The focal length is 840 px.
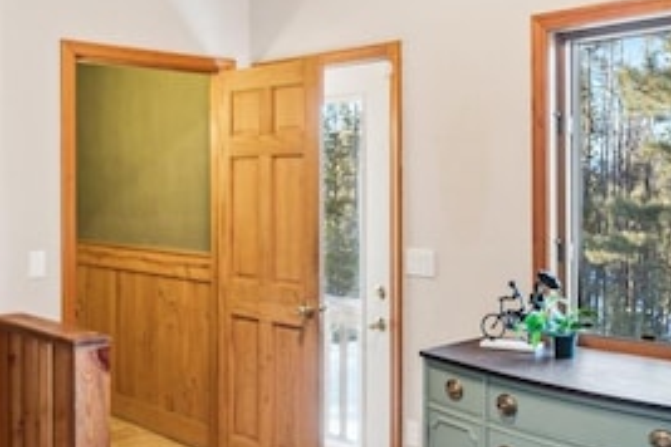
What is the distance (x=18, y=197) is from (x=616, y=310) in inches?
98.8

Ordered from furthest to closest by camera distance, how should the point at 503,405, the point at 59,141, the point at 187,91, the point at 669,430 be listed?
the point at 187,91 > the point at 59,141 > the point at 503,405 > the point at 669,430

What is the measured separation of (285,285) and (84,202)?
2665 millimetres

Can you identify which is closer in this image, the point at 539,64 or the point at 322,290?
the point at 539,64

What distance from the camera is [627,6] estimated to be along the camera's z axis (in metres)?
2.77

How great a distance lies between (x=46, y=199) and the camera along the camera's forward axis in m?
3.78

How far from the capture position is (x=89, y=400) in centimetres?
315

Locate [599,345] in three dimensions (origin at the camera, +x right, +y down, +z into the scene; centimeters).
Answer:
(96, 44, 303)

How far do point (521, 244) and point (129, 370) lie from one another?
11.1 feet

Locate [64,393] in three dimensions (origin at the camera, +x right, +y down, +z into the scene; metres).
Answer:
(-0.98, 0.61, 3.21)

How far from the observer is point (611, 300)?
3059 millimetres

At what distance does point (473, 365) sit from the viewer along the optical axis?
2805 millimetres

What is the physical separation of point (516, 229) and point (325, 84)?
52.5 inches

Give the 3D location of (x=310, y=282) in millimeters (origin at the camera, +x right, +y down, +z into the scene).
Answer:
(-105, 258, 3855)

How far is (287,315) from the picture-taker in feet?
13.1

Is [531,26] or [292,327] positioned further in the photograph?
[292,327]

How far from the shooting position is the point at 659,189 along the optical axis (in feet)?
9.49

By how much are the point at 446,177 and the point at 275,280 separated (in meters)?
1.06

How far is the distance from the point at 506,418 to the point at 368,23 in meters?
1.91

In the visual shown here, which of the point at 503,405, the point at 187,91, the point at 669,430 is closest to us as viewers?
the point at 669,430

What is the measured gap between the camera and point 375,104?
384cm

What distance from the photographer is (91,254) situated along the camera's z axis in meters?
6.06

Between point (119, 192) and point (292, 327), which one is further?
point (119, 192)
